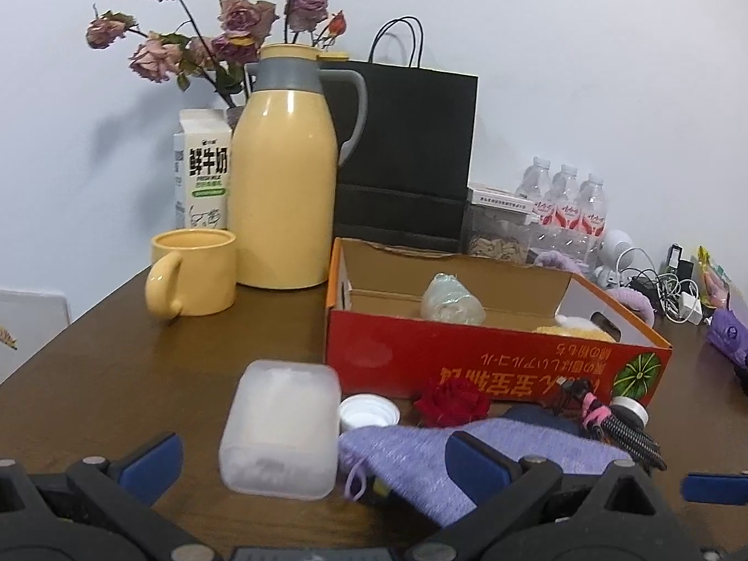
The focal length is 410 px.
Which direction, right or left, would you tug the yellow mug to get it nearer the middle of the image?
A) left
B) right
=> B
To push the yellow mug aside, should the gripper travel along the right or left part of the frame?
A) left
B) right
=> A
